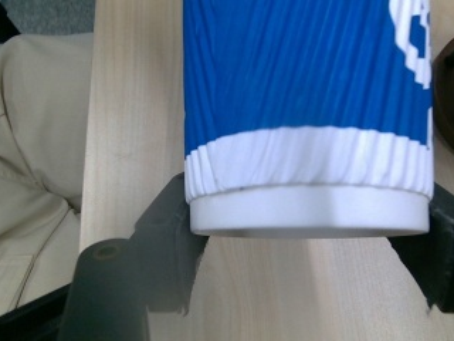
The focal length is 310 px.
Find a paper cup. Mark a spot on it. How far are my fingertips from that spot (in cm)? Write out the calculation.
Where the fingertips would meet: at (293, 187), depth ≈ 11.2 cm
Paper cup: at (308, 71), depth ≈ 5.9 cm
Forward = object depth - fingertip depth = 5.9 - 11.2 = -5.3 cm
Right of the fingertips ≈ -0.1 cm
Down from the fingertips ≈ -2.5 cm
Distance = √(forward² + right² + down²) = √((-5.3)² + (-0.1)² + (-2.5)²) = 5.9 cm
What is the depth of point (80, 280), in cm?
5.8
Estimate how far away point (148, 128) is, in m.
0.194
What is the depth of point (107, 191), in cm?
18.2
